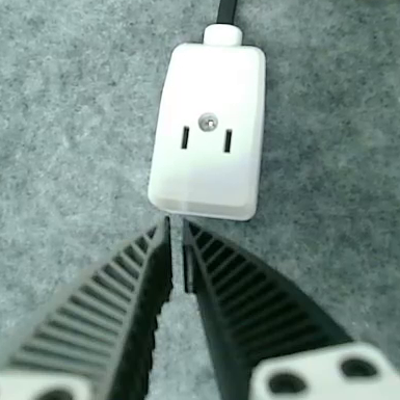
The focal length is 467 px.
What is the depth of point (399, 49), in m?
0.146
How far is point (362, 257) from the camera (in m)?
0.143
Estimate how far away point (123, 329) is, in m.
0.084
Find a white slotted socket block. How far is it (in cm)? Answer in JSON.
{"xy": [206, 146], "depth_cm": 12.9}
